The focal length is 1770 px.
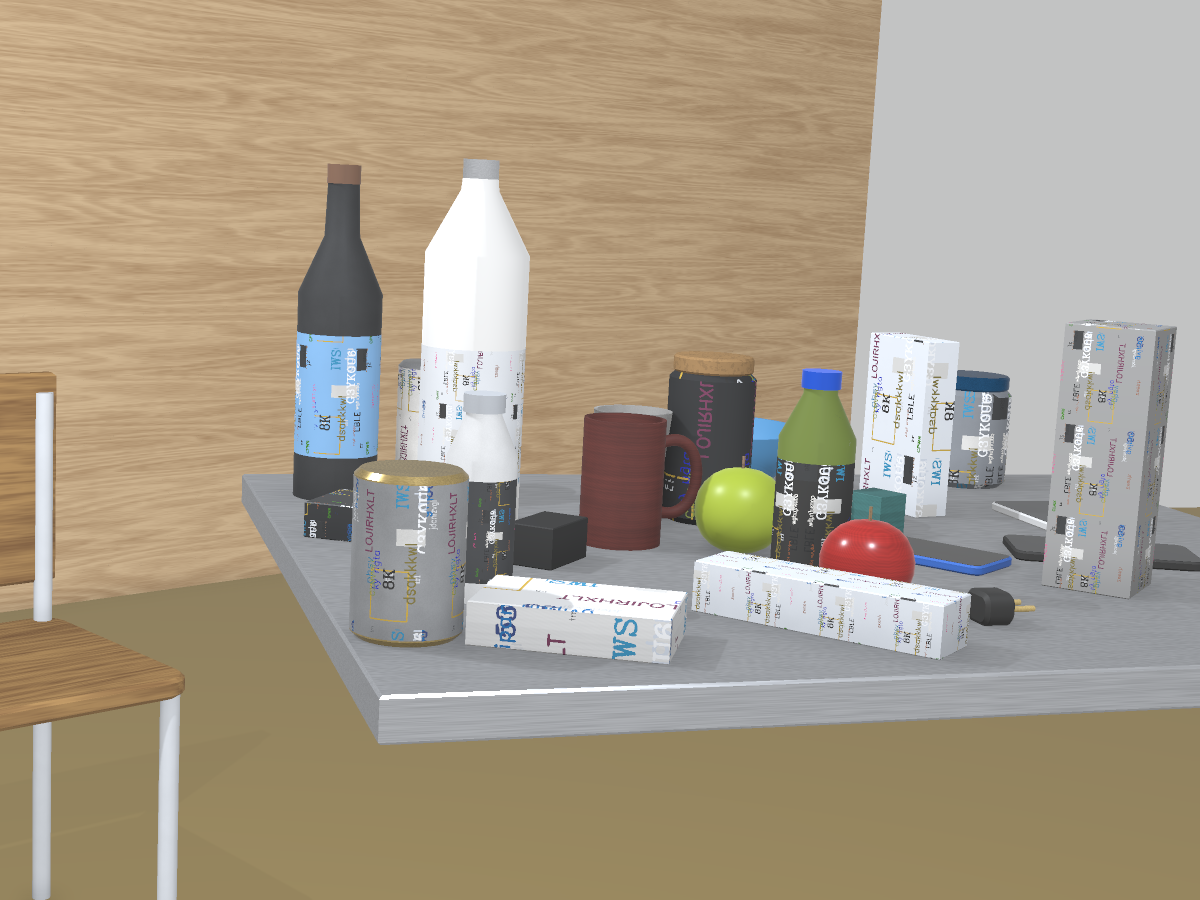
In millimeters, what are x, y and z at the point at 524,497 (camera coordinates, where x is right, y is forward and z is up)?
(-71, 1673, -45)

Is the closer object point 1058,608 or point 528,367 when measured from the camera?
point 1058,608

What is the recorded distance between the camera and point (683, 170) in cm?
614.5

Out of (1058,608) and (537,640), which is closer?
(537,640)

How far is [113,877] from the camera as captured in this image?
295.2 cm

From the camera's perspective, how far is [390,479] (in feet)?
3.639

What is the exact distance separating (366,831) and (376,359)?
1.802m

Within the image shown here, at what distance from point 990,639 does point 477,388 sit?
47.7cm

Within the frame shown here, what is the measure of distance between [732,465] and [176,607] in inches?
135.17

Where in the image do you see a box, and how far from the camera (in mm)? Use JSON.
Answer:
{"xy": [577, 619], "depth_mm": 1123}

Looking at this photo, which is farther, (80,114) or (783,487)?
(80,114)

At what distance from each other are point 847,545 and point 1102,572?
0.791 feet

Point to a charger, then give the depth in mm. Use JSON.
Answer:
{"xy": [994, 606], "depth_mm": 1256}

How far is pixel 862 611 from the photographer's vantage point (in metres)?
1.190

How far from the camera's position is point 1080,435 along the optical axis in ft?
4.528

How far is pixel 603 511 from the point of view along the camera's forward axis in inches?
57.27

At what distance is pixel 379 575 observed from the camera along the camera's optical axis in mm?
1118

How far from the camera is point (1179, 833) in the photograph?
343.0 centimetres

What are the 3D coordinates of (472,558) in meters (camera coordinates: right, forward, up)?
(-0.089, 1.243, -0.076)
